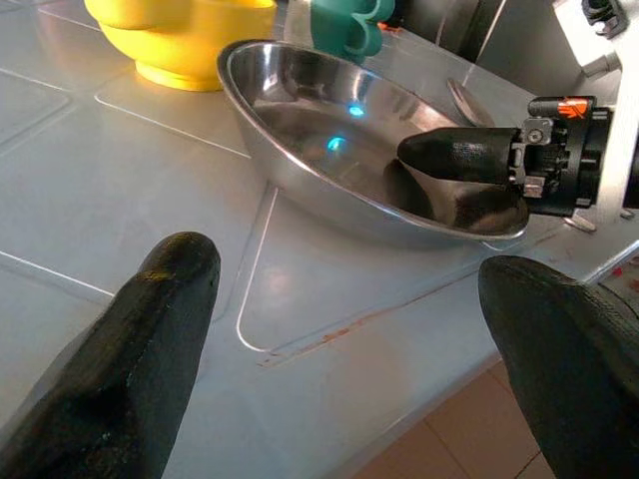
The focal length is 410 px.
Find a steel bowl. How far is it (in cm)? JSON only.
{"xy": [324, 124], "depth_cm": 25.0}
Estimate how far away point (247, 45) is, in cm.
21.4
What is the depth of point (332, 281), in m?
0.153
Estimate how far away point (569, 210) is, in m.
0.187
